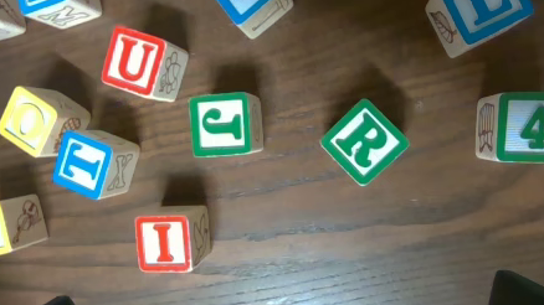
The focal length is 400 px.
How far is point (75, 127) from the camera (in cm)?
23.1
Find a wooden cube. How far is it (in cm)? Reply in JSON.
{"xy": [173, 229], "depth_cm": 20.6}
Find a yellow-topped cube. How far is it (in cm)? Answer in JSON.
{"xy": [44, 114], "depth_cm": 21.5}
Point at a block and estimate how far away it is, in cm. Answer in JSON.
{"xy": [480, 3], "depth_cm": 17.1}
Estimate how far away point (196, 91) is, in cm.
22.9
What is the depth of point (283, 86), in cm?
22.0
